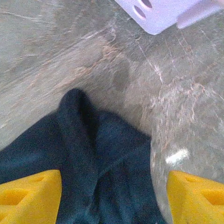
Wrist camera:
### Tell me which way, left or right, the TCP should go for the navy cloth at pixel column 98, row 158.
Left.

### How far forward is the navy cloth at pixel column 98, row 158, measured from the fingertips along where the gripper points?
32 mm.

